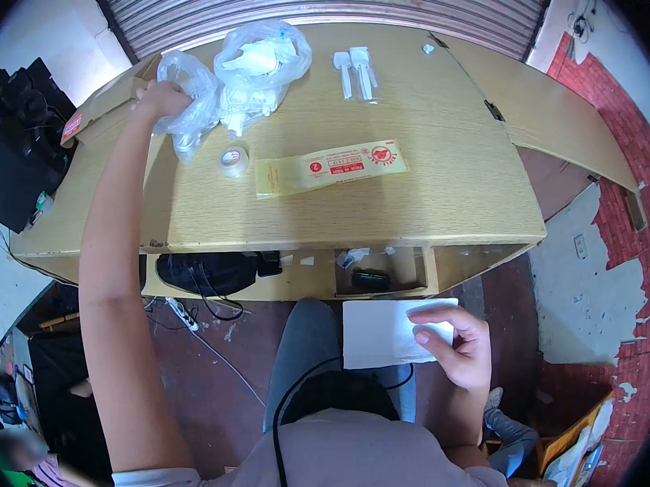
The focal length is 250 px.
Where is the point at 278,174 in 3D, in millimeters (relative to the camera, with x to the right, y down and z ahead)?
(-58, -87, 305)

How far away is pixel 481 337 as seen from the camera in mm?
211

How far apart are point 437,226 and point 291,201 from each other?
0.598 feet

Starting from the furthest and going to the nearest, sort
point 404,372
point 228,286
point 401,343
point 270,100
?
point 228,286, point 404,372, point 270,100, point 401,343

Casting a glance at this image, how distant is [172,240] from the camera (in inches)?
11.39

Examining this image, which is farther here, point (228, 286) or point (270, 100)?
point (228, 286)

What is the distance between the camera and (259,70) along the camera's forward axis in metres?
0.339

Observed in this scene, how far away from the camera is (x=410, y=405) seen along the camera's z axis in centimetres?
47.8

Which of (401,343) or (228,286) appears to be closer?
(401,343)

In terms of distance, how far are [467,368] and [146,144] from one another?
44.8 cm

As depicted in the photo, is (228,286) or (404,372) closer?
(404,372)

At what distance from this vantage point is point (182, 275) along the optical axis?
0.639 m

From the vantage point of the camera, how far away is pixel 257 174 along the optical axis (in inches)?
12.11

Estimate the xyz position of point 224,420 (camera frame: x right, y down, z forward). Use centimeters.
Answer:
(-47.3, 84.8, 89.6)

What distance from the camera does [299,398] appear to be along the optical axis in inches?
16.17

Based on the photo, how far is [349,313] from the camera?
255 millimetres

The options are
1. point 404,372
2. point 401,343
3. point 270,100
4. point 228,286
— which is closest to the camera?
point 401,343

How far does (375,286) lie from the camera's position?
713mm

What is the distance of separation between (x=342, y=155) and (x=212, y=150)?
203 mm

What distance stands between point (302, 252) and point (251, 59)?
1.910ft

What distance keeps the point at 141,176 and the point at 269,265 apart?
0.553 m

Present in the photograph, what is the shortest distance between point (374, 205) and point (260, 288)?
1.783 feet

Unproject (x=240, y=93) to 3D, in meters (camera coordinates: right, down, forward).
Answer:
(-0.125, -0.229, 0.312)
